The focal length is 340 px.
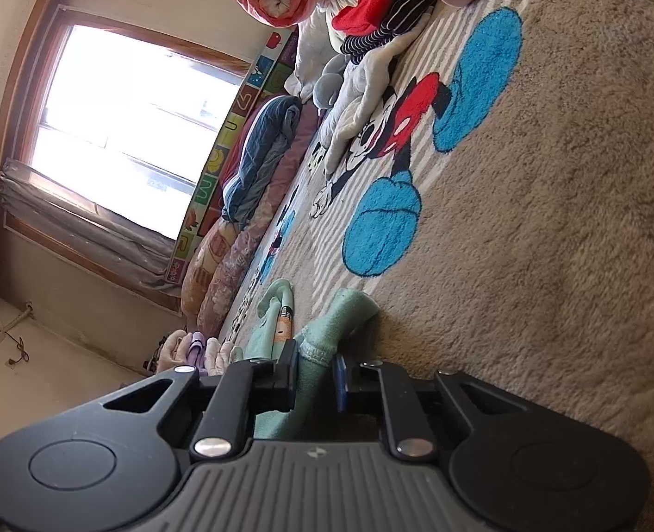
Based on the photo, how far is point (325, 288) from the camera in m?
0.274

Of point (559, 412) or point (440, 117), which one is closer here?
point (559, 412)

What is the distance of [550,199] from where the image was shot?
0.086 meters

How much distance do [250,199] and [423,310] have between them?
4.086 feet

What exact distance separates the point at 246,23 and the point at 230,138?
0.623 m

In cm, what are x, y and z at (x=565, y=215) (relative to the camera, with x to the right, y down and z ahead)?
(6.6, -1.4, 7.9)

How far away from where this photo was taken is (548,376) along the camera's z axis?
2.64 inches

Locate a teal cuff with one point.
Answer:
(318,347)

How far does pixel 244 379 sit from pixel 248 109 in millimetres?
1711

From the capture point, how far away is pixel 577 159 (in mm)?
78

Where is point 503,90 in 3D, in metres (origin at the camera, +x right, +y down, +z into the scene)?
(0.082, -0.081, 0.129)

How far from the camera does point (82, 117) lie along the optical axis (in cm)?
151.7

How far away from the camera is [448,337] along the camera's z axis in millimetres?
111

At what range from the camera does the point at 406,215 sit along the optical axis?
18.0cm

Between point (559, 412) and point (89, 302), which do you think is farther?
point (89, 302)

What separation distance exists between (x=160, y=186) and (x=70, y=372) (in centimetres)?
152.3

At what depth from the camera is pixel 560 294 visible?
0.073 m

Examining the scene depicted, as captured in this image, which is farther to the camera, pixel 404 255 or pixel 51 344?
pixel 51 344
